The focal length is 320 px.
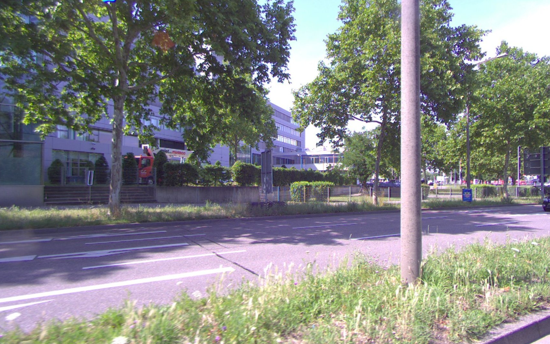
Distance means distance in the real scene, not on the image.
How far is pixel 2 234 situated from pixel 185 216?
5448 millimetres

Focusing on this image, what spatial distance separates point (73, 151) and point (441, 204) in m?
40.7

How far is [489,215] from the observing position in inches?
556

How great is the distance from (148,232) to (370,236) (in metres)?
6.36

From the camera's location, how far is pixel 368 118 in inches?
787

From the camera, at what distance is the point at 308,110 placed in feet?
64.6

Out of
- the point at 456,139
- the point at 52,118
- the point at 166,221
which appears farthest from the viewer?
the point at 456,139

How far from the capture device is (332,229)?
1005cm

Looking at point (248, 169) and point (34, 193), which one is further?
point (248, 169)

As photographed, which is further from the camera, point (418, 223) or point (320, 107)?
point (320, 107)

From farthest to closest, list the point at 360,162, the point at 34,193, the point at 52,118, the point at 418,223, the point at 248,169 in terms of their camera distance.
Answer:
the point at 360,162, the point at 248,169, the point at 34,193, the point at 52,118, the point at 418,223

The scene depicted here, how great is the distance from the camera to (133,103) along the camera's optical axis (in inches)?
638

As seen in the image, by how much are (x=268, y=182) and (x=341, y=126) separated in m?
8.49

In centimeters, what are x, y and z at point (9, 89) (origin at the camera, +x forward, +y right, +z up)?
(1331, -1090, 324)

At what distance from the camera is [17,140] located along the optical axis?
1858 cm

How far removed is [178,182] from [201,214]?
11047mm

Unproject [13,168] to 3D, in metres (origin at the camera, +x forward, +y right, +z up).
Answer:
(18.47, -14.95, 0.18)

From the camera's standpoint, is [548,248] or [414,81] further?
[548,248]

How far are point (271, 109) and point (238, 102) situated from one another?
2500 cm

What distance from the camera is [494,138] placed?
100 ft

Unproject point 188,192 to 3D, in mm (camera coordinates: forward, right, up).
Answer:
(23133, -6249, -1421)

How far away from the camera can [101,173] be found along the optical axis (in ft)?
85.8

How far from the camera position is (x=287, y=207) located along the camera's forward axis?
15.3 m
